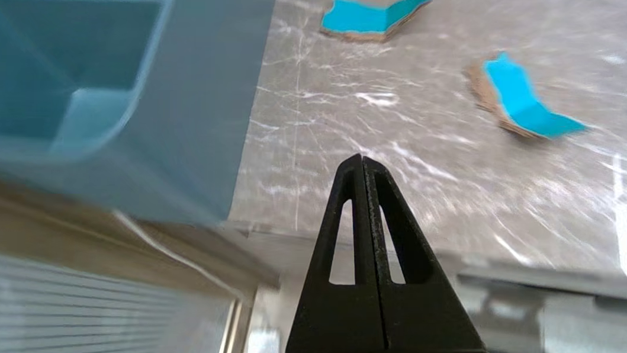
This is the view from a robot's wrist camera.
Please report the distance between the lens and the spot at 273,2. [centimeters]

approx. 42.4 cm

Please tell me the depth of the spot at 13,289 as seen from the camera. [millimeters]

approx. 387 mm

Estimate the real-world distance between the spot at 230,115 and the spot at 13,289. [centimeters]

approx. 28.8 cm

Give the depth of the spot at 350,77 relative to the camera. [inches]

approx. 15.1 in

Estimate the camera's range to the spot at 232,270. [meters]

approx. 0.771 m

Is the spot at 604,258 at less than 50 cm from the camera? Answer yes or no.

yes

